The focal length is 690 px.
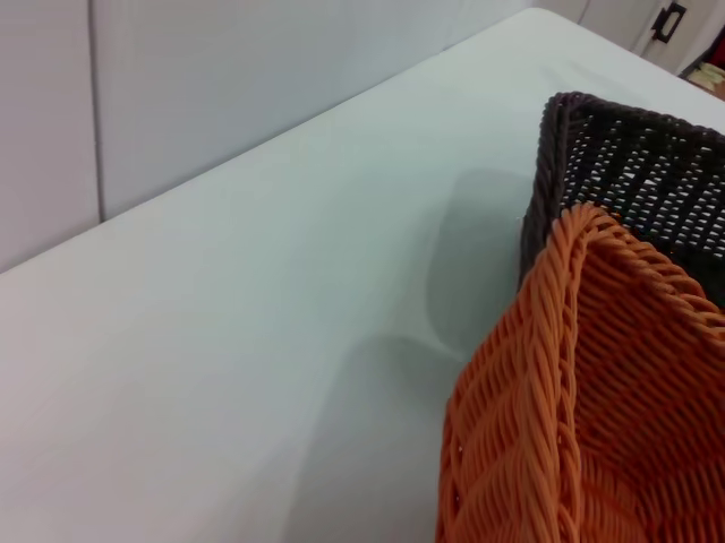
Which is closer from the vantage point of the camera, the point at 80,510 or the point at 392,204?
the point at 80,510

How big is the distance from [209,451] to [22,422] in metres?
0.09

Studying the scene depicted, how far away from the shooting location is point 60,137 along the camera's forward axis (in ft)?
1.24

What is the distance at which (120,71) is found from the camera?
38.6 centimetres

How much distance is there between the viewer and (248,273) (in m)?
0.45

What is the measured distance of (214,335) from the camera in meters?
0.41

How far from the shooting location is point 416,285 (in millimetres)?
480

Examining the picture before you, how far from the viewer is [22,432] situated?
345 mm

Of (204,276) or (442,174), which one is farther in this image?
(442,174)

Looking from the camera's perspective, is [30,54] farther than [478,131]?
No

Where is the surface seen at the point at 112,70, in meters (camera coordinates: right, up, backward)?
(-0.132, 0.112, -0.380)

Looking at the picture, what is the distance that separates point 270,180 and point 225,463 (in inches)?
9.42

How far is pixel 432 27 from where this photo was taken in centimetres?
69.5

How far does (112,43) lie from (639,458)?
1.195ft

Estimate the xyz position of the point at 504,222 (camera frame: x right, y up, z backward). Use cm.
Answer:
(12.2, 4.3, -56.3)

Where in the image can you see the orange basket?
(578, 396)

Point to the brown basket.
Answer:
(634,170)

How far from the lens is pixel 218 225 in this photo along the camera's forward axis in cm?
47.7

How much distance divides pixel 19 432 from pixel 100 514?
6.1 cm
